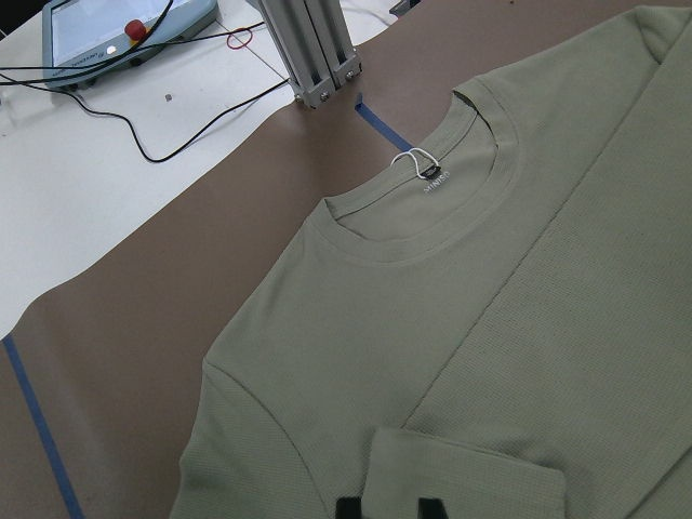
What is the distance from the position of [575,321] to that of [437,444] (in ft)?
0.425

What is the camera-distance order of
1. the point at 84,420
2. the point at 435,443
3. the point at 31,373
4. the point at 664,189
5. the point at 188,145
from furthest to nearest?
the point at 188,145 > the point at 31,373 > the point at 84,420 > the point at 664,189 > the point at 435,443

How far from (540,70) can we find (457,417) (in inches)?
12.43

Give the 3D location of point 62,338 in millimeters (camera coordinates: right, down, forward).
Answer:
(-263, 75, 461)

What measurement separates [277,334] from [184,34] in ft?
1.870

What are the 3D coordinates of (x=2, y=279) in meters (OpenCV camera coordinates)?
(-0.454, 0.029, 0.657)

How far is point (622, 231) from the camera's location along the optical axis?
37.0 cm

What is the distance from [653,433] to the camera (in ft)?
1.015

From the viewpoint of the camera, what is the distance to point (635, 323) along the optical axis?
341mm

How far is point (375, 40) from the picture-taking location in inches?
20.51

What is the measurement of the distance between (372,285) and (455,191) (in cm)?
10.8

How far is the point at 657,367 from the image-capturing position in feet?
1.067

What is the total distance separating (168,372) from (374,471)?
0.192 metres

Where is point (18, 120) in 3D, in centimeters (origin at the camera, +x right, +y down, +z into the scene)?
(-52.3, -21.9, 79.4)

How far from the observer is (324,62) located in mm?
466

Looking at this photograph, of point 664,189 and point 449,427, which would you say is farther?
point 664,189

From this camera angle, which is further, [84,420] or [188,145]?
[188,145]

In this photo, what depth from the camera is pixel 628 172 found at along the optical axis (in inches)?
15.32

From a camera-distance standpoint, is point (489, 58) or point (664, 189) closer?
point (664, 189)

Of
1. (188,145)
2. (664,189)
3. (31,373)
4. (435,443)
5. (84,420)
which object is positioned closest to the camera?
(435,443)

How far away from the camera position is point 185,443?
1.275 ft

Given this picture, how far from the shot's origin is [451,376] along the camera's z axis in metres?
0.357

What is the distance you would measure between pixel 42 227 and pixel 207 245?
35.8cm
